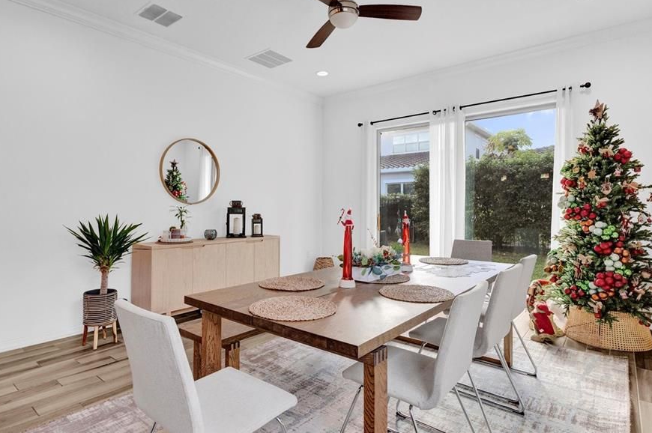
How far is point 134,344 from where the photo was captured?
1.23 meters

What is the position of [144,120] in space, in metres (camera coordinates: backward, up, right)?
(-3.71, 0.97, -1.83)

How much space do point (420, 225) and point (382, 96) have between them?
1.88 meters

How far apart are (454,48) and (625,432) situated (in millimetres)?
3529

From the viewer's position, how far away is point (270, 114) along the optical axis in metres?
5.07

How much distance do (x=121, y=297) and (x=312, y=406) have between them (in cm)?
235

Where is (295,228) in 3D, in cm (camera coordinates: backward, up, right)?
(-545, -18, -45)

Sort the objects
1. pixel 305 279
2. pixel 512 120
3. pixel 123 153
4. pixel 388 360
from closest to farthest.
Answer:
pixel 388 360 < pixel 305 279 < pixel 123 153 < pixel 512 120

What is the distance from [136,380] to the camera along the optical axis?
1.31 metres

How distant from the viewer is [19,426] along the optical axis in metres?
1.92

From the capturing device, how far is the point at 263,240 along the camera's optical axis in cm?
448

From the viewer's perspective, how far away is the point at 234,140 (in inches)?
181

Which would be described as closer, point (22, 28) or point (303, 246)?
point (22, 28)

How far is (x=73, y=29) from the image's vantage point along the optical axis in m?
3.18

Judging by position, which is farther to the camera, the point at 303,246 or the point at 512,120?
the point at 303,246

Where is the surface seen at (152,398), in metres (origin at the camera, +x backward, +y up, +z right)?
(-1.24, -0.60, -0.57)

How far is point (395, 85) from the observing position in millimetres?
5095

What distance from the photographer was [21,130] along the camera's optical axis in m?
2.92

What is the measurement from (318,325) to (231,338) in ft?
2.82

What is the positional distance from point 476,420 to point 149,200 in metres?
3.35

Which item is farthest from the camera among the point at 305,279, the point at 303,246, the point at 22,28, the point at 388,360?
the point at 303,246

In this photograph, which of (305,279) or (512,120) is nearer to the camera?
(305,279)

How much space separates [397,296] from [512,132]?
11.3 ft
